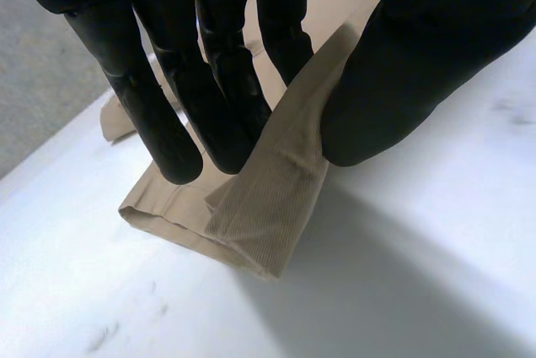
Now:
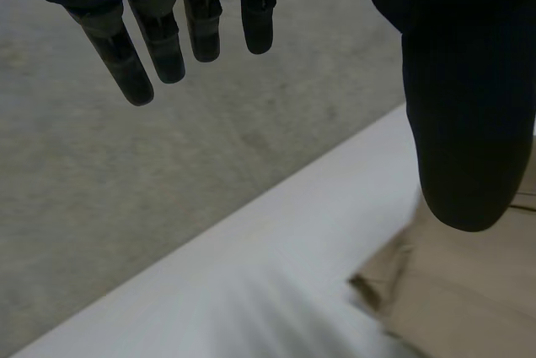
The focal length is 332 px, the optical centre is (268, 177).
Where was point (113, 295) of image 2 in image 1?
[57, 136]
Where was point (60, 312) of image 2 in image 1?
[12, 157]
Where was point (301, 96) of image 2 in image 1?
out of view
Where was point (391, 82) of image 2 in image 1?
out of view
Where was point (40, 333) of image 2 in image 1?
[0, 176]
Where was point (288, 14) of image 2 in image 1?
out of view
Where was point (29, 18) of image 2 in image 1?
out of view
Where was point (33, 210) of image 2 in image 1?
out of view
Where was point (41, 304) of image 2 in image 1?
out of view
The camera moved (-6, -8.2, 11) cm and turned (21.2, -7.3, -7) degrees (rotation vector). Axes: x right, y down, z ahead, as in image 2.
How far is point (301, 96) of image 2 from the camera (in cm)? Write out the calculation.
In image 1: out of view, so can't triangulate
Estimated depth: about 67.9 cm
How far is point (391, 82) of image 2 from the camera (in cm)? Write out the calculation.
In image 1: out of view, so can't triangulate
Estimated depth: about 75.6 cm
